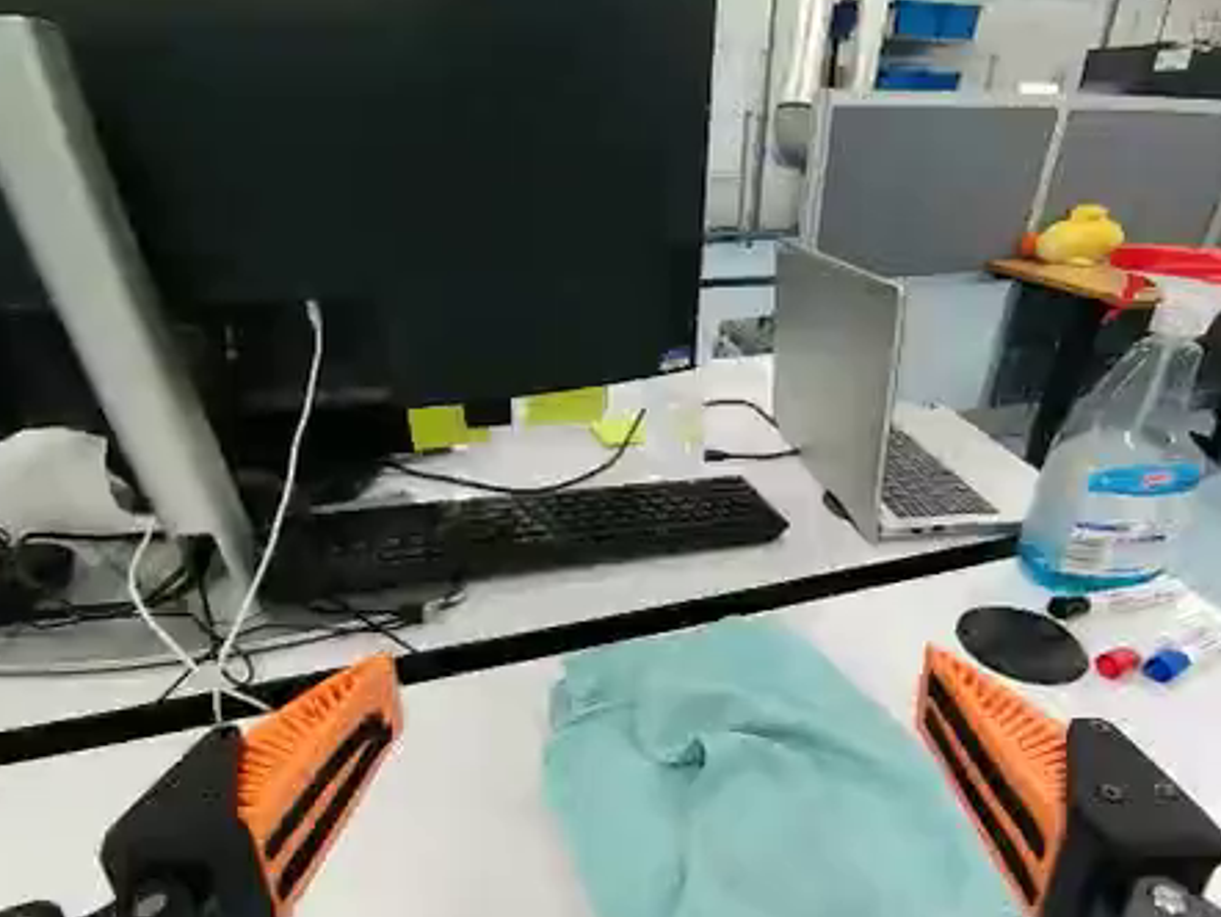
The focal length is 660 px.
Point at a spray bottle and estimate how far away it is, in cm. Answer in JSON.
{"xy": [1106, 523], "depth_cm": 51.5}
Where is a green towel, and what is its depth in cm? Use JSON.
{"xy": [774, 843], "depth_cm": 32.9}
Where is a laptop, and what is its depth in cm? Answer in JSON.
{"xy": [910, 468], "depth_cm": 70.8}
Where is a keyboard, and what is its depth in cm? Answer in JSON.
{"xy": [363, 551], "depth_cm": 54.8}
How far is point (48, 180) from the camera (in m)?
0.328
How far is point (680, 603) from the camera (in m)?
0.541
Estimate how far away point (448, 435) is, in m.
0.608
